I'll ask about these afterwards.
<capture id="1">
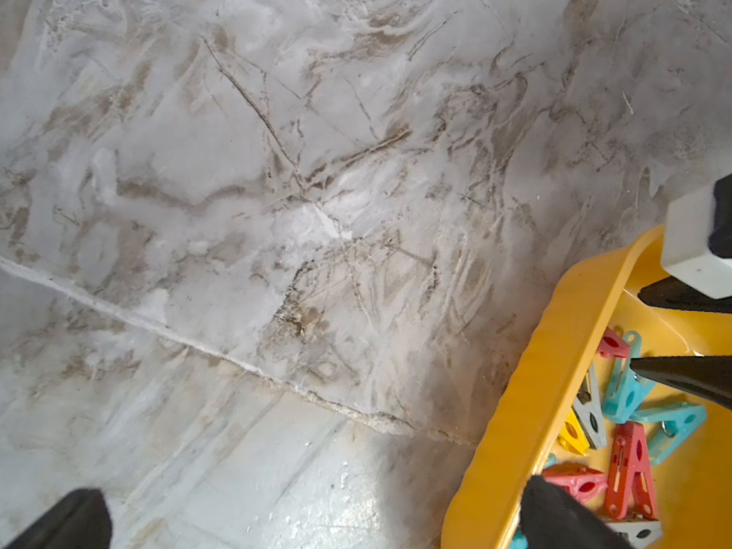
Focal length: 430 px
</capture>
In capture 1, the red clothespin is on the right.
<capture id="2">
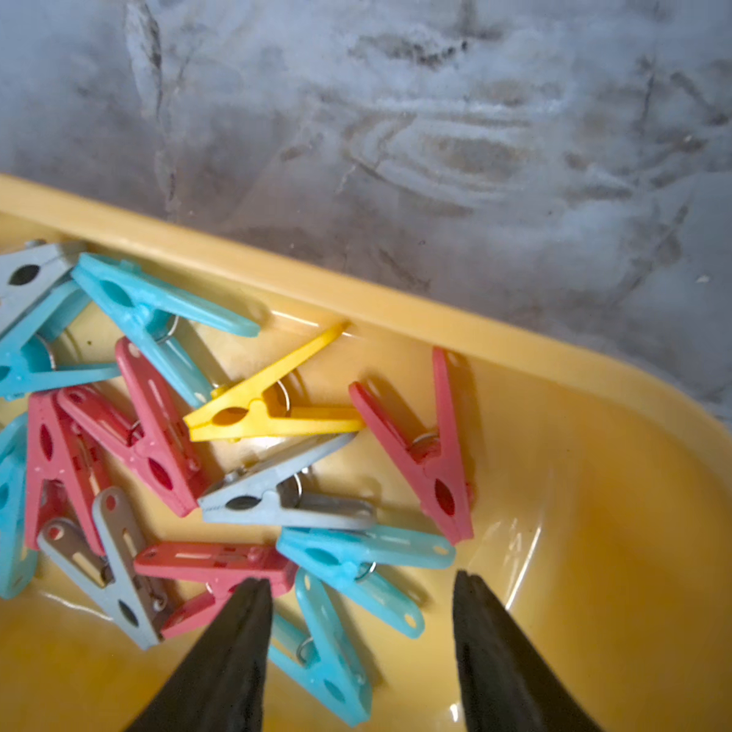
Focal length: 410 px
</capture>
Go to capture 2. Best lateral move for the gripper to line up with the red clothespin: left.
